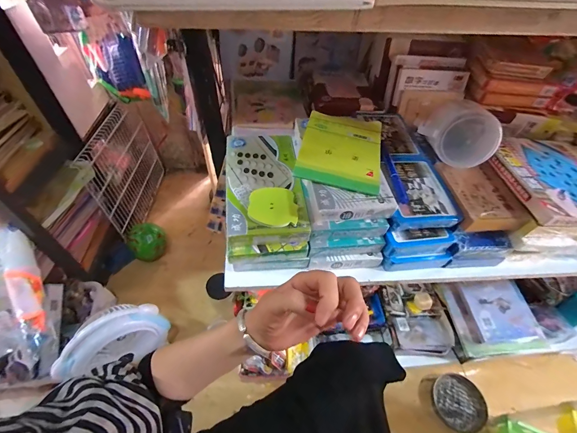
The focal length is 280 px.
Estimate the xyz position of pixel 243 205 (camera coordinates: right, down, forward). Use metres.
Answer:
(-0.065, -0.017, 0.405)

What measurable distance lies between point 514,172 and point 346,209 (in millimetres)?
292

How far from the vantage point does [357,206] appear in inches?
15.22

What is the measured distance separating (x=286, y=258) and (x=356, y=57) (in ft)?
1.897

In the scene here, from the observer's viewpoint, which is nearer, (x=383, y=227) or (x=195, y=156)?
(x=383, y=227)

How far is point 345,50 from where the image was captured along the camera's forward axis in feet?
2.292

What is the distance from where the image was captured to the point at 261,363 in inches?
29.21

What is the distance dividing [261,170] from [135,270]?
83.0 cm

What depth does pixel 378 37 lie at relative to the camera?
0.626m

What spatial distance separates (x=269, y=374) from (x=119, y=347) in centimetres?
39.3

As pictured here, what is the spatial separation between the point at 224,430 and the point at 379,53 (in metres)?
0.782

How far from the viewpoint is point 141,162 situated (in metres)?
1.215

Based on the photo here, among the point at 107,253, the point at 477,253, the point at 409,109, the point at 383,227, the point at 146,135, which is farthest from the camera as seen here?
the point at 146,135

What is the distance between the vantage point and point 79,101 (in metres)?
0.967

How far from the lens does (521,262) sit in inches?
19.01

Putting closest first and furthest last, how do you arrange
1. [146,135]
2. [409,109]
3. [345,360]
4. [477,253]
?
[477,253] < [345,360] < [409,109] < [146,135]

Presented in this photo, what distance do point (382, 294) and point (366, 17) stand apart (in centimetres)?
84.5

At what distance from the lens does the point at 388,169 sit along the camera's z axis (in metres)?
0.458

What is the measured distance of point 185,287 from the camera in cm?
104.3

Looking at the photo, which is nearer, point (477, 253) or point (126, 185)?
point (477, 253)

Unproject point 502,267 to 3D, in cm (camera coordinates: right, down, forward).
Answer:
(36.3, 8.6, 47.6)

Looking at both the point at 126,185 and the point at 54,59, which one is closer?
the point at 54,59

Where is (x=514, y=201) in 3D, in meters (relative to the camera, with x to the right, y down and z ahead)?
(0.343, -0.023, 0.425)
